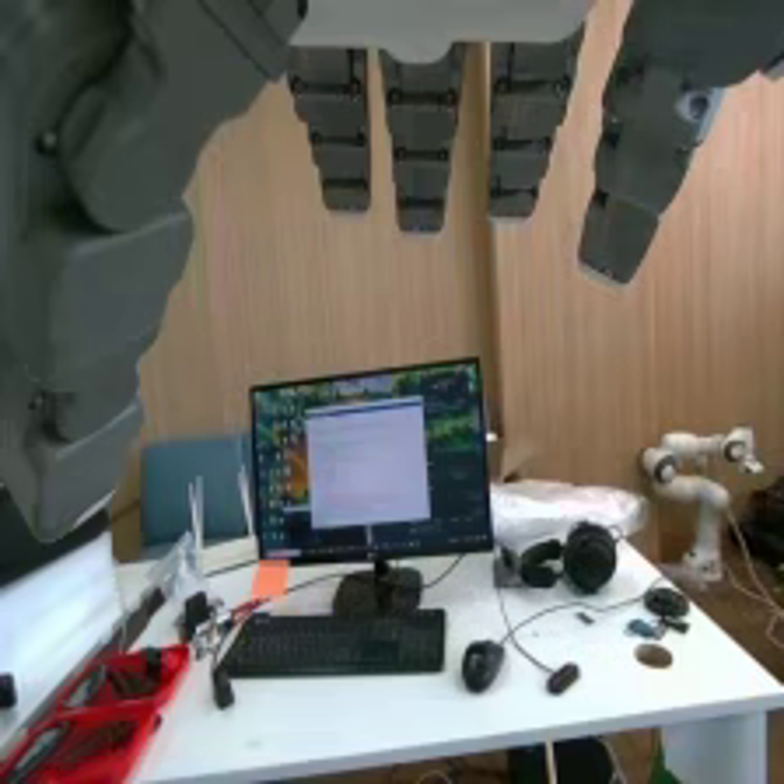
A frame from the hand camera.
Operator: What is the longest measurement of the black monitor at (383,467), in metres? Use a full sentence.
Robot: The estimate for the length of the black monitor at (383,467) is 0.529 metres.
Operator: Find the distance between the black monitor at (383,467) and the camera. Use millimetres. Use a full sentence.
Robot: The z-distance from the camera to the black monitor at (383,467) is 1094 millimetres.
